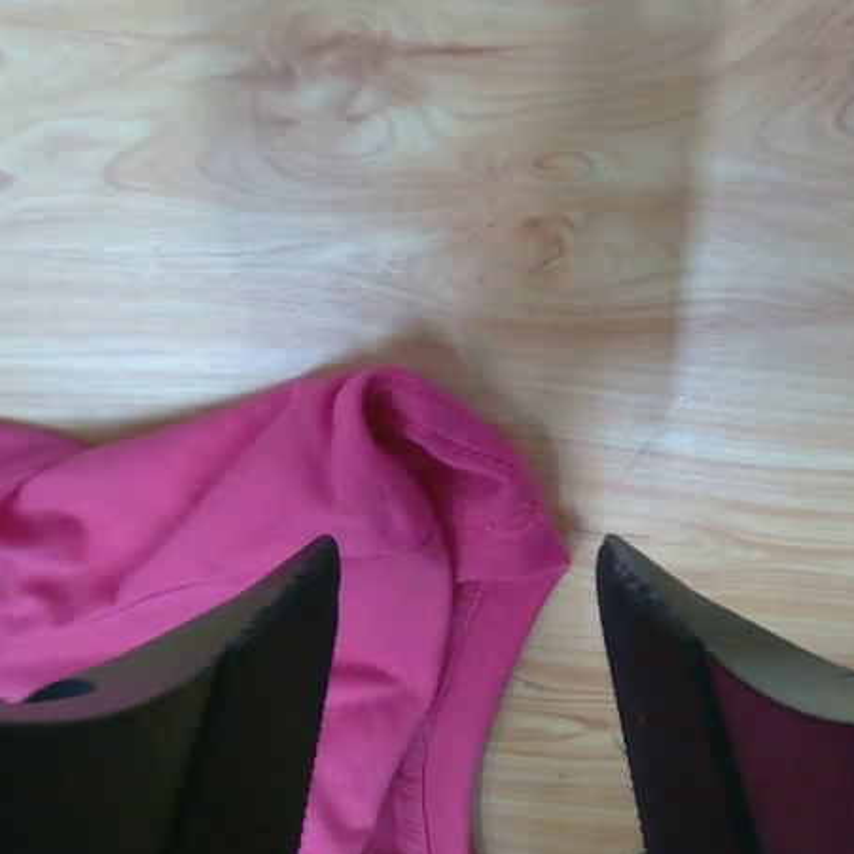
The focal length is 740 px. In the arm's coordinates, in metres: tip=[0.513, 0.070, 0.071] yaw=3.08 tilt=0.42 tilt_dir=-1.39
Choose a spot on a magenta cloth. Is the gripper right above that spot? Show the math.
Magenta cloth: at (38, 553)
Spot straight below the gripper: (485, 470)
Gap right in the image ≈ -0.130 m
Gap up in the image ≈ -0.035 m
Image right, in the arm's axes = (cos(yaw), sin(yaw)) = (cos(3.08), sin(3.08)) = (-0.998, 0.062)
Image up, in the arm's axes = (-sin(yaw), cos(yaw)) = (-0.062, -0.998)
Move = gap right * image right + gap up * image up = -0.130 * (-0.998, 0.062) + (-0.035) * (-0.062, -0.998) = (0.132, 0.027) m
Target = tip + move = (0.513, 0.070) + (0.132, 0.027) = (0.645, 0.097) m
Length of the move = sqrt(0.132^2 + 0.027^2) = 0.135 m
Lined up (within 0.02 m)? 0.135 >= 0.02, so no
